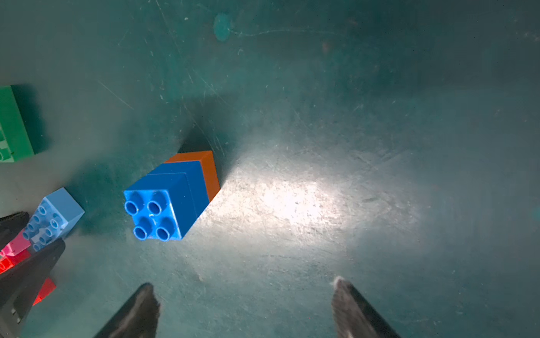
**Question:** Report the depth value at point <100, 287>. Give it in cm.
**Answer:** 28.0

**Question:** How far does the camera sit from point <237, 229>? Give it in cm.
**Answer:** 21.3

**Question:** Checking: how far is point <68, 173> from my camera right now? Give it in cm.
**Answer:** 23.5

